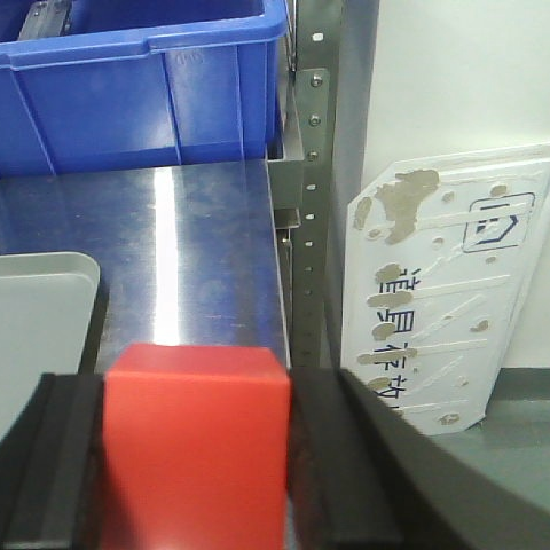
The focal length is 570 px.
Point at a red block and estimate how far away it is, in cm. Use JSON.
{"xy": [195, 432], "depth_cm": 10.0}
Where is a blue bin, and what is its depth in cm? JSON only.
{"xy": [154, 83], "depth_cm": 50.9}
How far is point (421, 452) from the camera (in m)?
0.083
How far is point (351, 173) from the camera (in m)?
0.836
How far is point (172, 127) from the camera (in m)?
0.547
